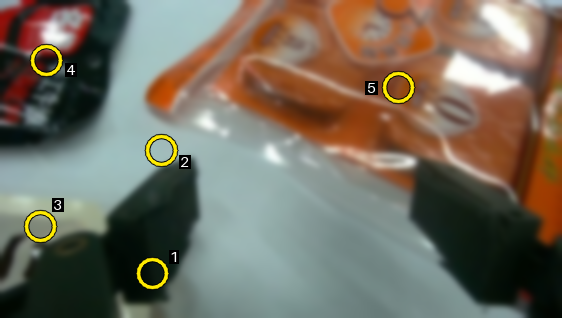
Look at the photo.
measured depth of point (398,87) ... 13.5 cm
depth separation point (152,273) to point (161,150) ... 8.4 cm
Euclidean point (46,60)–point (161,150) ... 9.2 cm
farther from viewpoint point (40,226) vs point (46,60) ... Point (46,60)
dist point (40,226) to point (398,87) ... 16.9 cm
